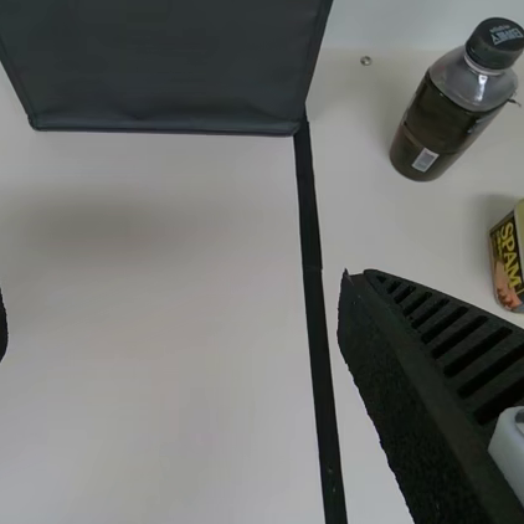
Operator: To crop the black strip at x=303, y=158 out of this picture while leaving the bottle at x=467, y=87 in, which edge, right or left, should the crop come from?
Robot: left
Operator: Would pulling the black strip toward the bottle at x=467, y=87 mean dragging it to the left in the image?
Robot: no
